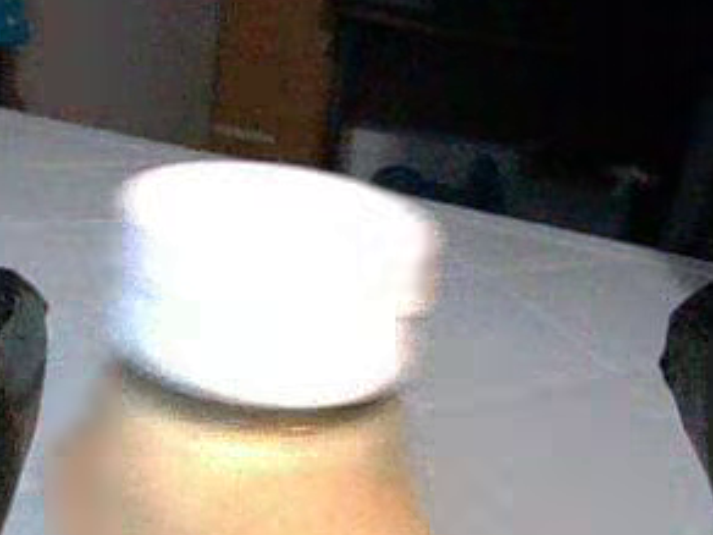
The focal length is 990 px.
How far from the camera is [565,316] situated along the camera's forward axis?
503mm

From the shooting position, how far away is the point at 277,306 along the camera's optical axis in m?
0.107

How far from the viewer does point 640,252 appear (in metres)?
0.617

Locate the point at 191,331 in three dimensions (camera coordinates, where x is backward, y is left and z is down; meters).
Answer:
(-0.108, 0.018, 0.007)

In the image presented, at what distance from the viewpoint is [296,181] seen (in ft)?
0.433

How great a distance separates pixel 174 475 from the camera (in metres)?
0.114

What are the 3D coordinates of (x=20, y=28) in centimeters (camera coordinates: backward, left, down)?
(-91.5, 31.8, -22.7)

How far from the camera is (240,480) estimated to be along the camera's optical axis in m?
0.114

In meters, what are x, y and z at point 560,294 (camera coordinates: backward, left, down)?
(-0.528, -0.105, 0.013)

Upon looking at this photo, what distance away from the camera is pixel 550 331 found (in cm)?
47.9

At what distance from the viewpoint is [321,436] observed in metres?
0.116

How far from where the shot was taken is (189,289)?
4.21 inches
